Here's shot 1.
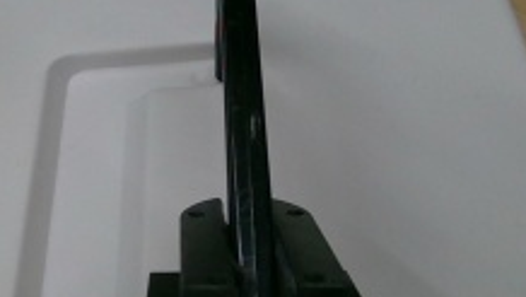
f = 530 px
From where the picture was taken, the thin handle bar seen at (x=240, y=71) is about 10 cm away.
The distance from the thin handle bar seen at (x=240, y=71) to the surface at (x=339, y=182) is 8 cm.
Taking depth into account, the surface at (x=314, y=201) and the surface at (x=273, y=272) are 8 cm apart.
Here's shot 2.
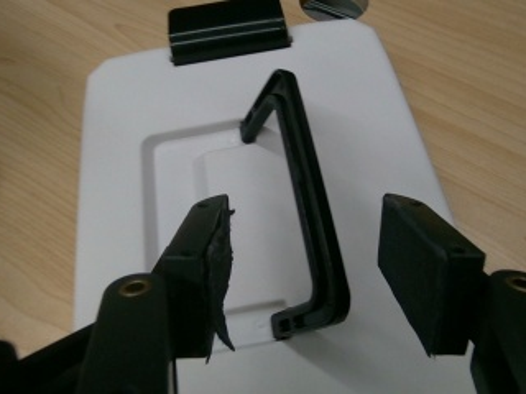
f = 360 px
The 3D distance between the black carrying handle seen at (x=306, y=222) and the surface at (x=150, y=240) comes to 8 cm.
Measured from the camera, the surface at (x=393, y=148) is 18 cm away.
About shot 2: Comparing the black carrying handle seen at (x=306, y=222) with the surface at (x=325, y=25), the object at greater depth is the surface at (x=325, y=25).
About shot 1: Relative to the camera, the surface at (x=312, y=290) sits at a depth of 7 cm.
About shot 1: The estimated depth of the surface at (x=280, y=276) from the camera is 8 cm.
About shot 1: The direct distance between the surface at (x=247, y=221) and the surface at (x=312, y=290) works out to 2 cm.
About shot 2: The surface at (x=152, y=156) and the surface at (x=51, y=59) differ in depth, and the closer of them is the surface at (x=152, y=156).
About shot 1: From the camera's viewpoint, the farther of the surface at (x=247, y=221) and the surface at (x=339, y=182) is the surface at (x=339, y=182).
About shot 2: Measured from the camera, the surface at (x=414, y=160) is 18 cm away.
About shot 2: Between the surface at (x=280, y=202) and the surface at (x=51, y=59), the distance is 20 cm.
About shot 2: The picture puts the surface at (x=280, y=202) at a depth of 18 cm.
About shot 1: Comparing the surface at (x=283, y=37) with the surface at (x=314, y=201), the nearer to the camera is the surface at (x=314, y=201).
